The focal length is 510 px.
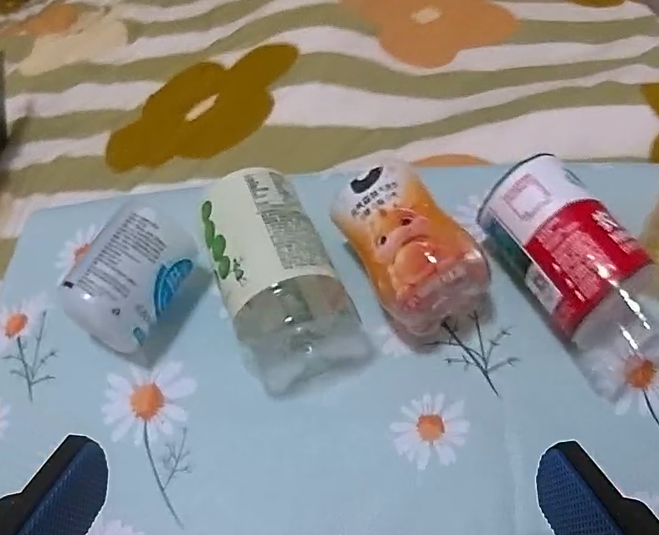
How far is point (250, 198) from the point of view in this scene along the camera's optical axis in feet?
0.897

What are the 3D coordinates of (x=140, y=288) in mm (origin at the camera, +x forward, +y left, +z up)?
(270, 104, -11)

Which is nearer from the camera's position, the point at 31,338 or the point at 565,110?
the point at 31,338

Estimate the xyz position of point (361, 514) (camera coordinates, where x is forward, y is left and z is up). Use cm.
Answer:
(23.4, -1.6, -12.3)

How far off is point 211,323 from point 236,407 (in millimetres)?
57

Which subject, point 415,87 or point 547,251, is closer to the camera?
point 547,251

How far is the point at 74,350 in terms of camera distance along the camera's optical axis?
0.304 metres

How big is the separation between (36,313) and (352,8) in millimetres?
681

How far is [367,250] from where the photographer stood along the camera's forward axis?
27.1 cm

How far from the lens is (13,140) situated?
77.6cm

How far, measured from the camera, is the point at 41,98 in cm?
80.8

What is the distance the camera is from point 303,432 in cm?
26.2

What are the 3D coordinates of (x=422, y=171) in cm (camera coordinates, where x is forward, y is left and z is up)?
(35.4, -6.5, 6.8)

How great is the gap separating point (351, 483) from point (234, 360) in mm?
97

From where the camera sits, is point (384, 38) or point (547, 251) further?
point (384, 38)

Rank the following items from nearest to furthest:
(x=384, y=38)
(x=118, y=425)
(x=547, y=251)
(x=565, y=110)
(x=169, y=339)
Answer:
(x=547, y=251) < (x=118, y=425) < (x=169, y=339) < (x=565, y=110) < (x=384, y=38)

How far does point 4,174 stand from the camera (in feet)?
2.392

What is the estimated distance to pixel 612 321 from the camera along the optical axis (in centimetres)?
23.8

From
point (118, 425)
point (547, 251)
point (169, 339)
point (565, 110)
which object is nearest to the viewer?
point (547, 251)

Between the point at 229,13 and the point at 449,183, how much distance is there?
0.710 meters

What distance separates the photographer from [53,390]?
289mm

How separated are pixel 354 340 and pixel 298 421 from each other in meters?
0.056

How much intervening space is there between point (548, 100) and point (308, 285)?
17.49 inches
